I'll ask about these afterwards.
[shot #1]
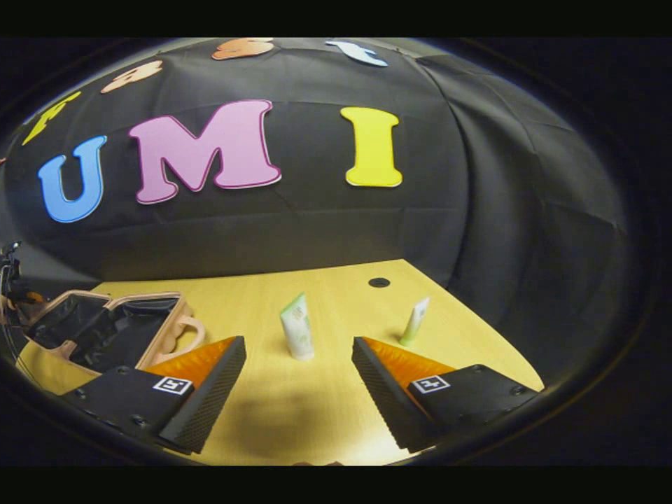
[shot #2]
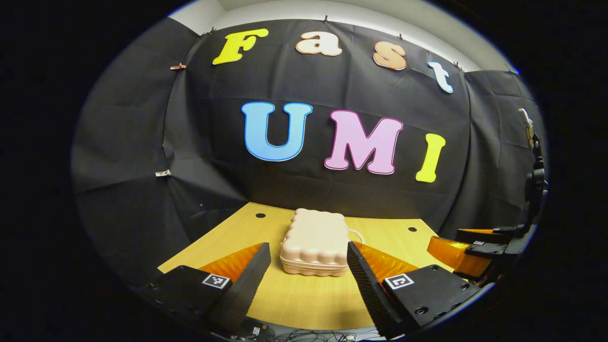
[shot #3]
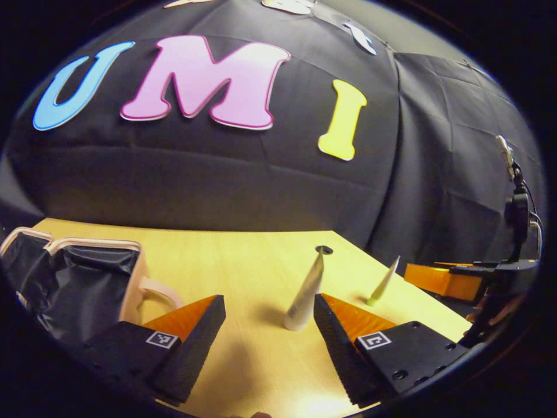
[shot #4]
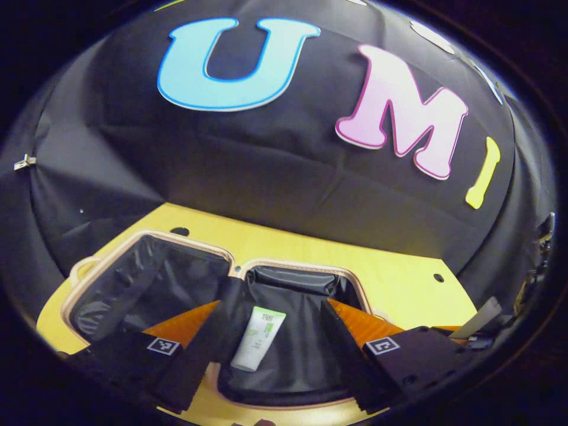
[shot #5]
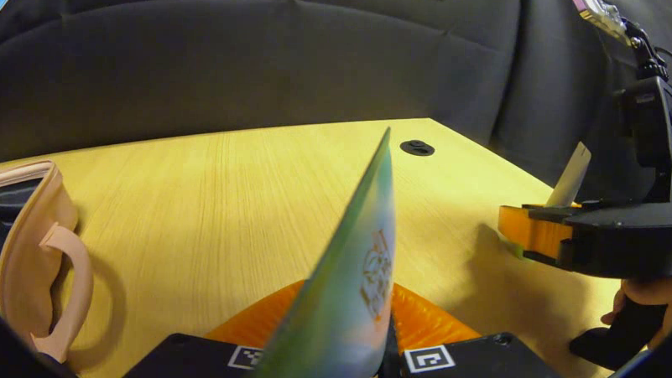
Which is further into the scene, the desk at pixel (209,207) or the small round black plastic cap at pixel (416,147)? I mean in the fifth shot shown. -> The small round black plastic cap.
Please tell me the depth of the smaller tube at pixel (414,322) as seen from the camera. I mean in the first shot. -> ~32.2 centimeters.
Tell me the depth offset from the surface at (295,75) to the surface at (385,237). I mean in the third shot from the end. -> ~34.3 centimeters.
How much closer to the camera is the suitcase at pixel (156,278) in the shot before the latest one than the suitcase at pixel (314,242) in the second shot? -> 22.0 centimeters.
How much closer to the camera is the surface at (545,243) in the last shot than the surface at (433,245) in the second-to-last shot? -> 37.1 centimeters.
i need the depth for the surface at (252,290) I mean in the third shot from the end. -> ~30.4 centimeters.
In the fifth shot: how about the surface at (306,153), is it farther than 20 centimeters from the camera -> Yes.
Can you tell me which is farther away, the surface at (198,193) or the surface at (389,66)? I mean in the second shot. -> The surface at (198,193).
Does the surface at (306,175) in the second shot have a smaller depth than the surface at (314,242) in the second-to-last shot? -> No.
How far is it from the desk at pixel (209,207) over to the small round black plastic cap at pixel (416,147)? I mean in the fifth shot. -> ~29.5 centimeters.
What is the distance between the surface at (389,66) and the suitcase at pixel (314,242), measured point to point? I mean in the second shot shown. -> ~98.6 centimeters.
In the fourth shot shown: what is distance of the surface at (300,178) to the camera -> ~41.4 centimeters.
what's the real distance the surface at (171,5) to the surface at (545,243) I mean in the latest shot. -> ~46.7 centimeters.
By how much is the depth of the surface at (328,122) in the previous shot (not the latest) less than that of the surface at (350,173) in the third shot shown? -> 22.7 centimeters.
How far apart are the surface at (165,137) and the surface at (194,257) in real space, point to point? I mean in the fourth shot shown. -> ~31.6 centimeters.
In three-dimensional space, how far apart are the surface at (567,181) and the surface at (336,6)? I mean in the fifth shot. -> ~35.5 centimeters.
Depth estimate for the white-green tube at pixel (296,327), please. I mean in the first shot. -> ~28.9 centimeters.
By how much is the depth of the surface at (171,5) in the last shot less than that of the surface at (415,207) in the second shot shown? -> 58.9 centimeters.
